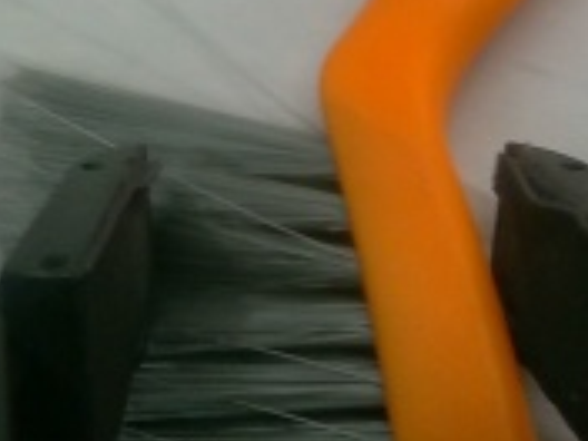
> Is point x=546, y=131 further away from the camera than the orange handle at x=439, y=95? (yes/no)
yes
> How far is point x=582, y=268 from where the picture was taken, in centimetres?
about 7.7 cm
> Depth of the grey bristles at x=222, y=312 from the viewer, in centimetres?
about 10.1 cm
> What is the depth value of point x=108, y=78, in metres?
about 0.133 m
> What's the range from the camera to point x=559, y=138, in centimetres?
about 11.9 cm
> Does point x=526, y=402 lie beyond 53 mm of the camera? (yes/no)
yes
